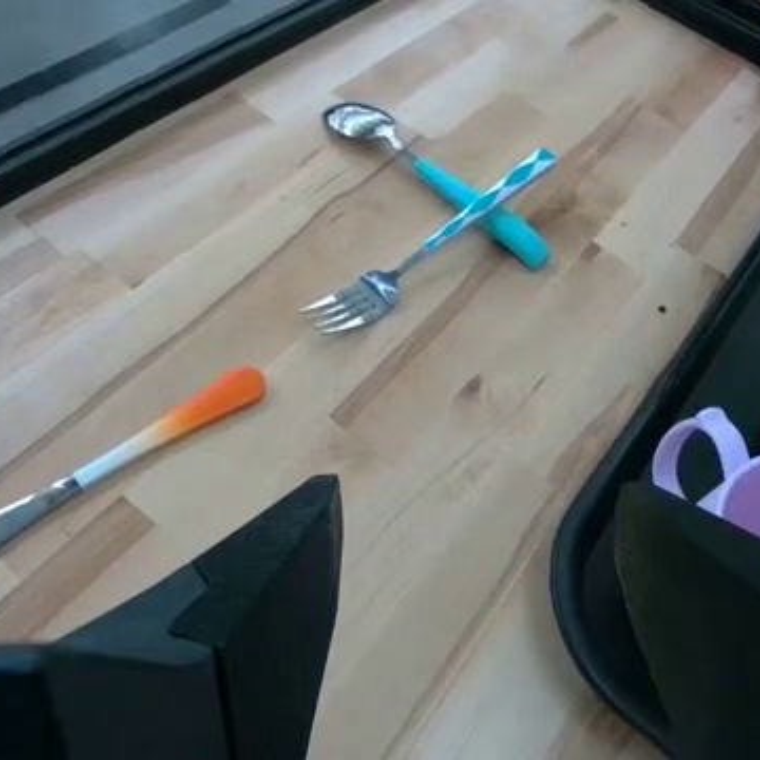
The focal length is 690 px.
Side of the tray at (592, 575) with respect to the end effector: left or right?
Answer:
right
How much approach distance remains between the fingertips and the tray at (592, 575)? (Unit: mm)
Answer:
187
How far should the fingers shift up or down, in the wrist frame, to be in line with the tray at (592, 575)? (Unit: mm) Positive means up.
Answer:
-145
